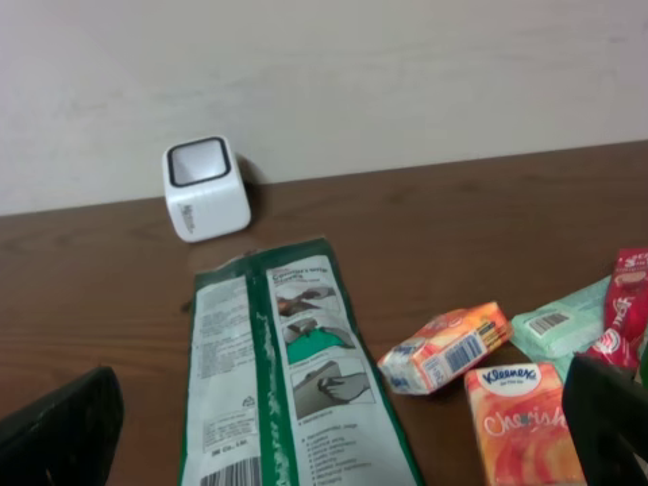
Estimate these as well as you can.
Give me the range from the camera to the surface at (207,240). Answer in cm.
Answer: About 52.4 cm.
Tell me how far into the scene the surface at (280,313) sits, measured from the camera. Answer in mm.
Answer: About 354 mm.
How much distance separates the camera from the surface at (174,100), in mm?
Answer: About 591 mm.
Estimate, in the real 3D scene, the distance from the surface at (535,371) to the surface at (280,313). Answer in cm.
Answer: About 18.9 cm.
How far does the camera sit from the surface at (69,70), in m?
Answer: About 0.584 m.
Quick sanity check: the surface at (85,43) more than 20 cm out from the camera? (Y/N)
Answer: Y.
